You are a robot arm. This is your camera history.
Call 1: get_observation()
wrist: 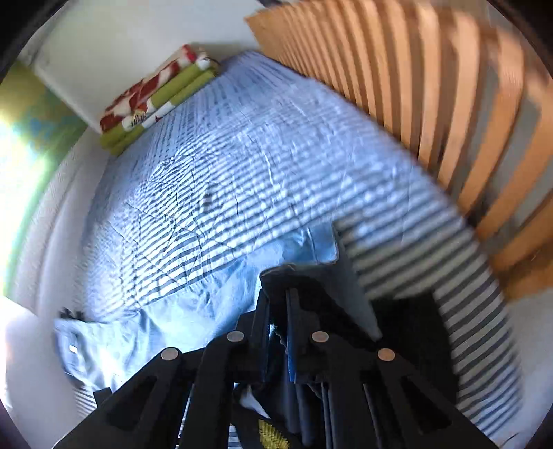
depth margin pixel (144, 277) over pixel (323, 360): 15 inches
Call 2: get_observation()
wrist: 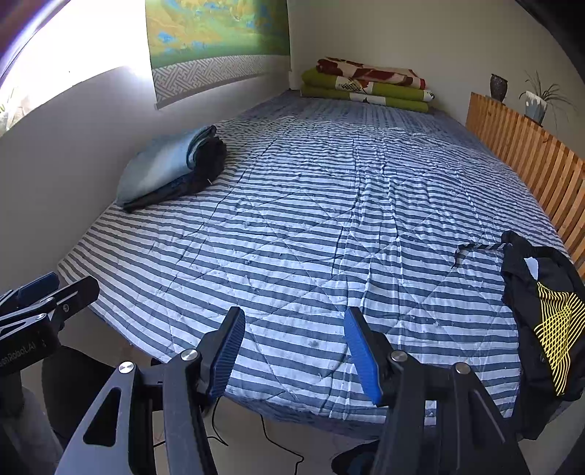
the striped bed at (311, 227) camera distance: 14 inches
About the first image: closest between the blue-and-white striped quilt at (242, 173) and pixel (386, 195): pixel (386, 195)
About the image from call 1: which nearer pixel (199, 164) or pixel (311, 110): pixel (311, 110)
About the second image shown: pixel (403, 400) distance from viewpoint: 2 inches
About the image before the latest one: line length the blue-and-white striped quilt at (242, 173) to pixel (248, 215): 5 inches
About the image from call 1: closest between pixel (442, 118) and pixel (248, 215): pixel (442, 118)
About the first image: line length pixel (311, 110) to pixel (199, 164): 13 inches
